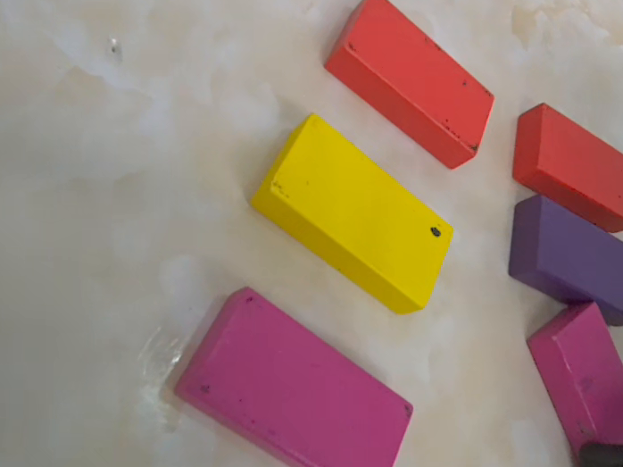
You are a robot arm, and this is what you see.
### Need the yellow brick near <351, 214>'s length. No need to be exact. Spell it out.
sixty-one millimetres

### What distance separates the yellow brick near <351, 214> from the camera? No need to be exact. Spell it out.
one hundred eighty millimetres

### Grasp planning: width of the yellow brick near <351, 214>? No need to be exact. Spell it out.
thirty-two millimetres

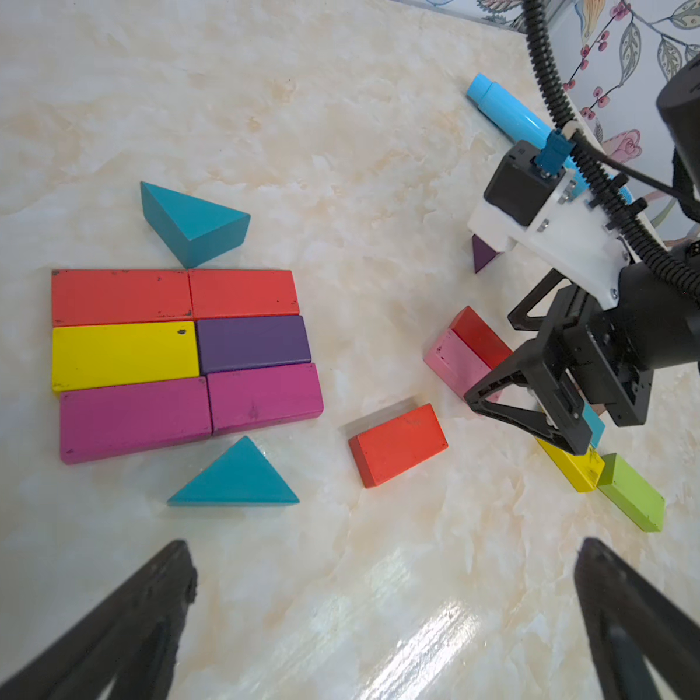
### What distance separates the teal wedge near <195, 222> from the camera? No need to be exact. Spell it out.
two hundred nineteen millimetres

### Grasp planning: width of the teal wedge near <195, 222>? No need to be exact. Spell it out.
thirty-five millimetres

